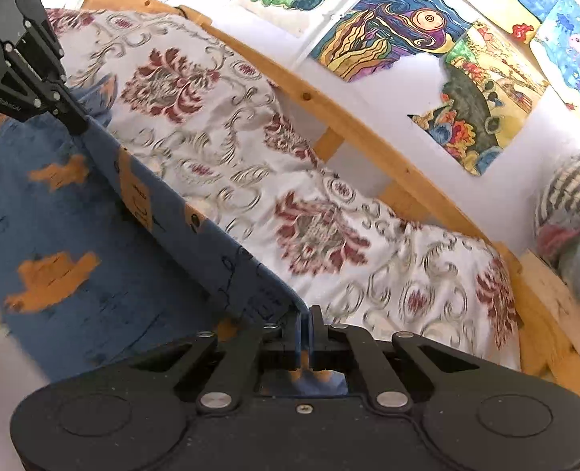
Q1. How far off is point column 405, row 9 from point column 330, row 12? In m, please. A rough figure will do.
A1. roughly 0.19 meters

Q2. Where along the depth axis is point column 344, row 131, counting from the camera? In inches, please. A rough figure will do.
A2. Its depth is about 26 inches.

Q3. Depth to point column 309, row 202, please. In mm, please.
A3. It's about 484 millimeters away.

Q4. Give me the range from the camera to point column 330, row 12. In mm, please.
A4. That's 618 millimeters.

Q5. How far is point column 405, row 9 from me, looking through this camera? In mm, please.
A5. Somewhere near 562 millimeters.

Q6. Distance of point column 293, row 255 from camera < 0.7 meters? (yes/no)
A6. yes

